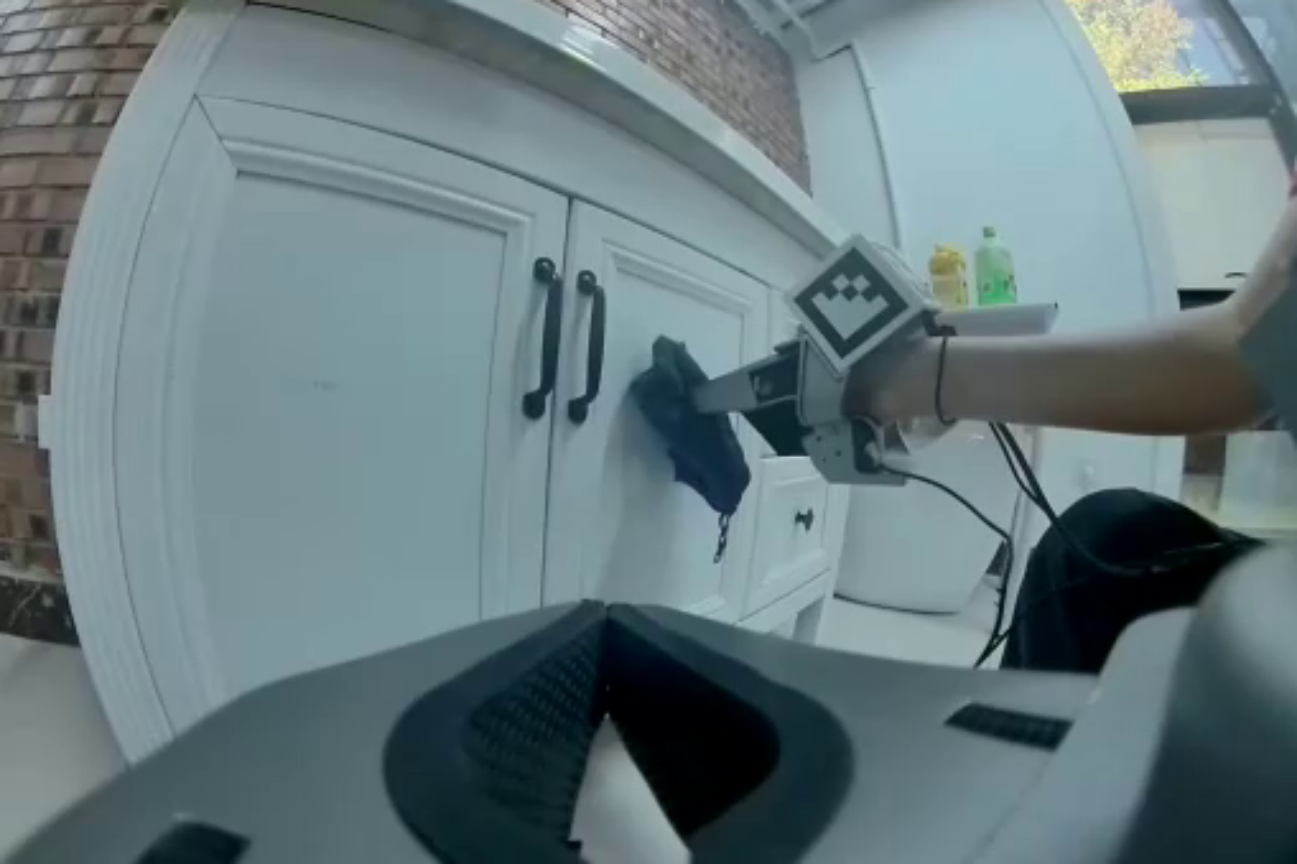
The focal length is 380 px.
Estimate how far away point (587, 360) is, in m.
0.317
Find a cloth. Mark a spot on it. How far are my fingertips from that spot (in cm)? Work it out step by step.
Where the fingertips would meet: pixel (626, 584), depth ≈ 11.0 cm
Cloth: pixel (689, 434), depth ≈ 33.1 cm
Forward = object depth - fingertip depth = 33.1 - 11.0 = 22.1 cm
Right of the fingertips ≈ 7.0 cm
Down from the fingertips ≈ -3.0 cm
Distance = √(forward² + right² + down²) = √(22.1² + 7.0² + (-3.0)²) = 23.4 cm
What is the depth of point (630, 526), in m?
0.361
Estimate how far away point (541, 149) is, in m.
0.288
